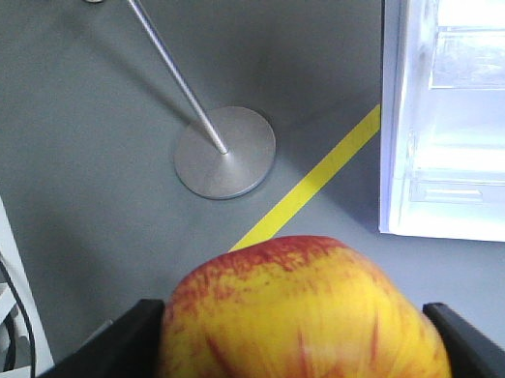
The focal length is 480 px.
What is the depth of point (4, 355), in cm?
55.8
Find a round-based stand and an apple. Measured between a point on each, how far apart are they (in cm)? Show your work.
Round-based stand: pixel (214, 174), depth: about 124.2 cm
Apple: pixel (298, 360), depth: about 8.7 cm
Offset in the image plane: about 24.5 cm
Depth offset = 124.2 - 8.7 = 115.5 cm
Total distance = sqrt(offset in the image plane^2 + depth offset^2) = sqrt(24.5^2 + 115.5^2) = 118.1 cm
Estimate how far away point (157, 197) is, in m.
1.275
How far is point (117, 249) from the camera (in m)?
1.224
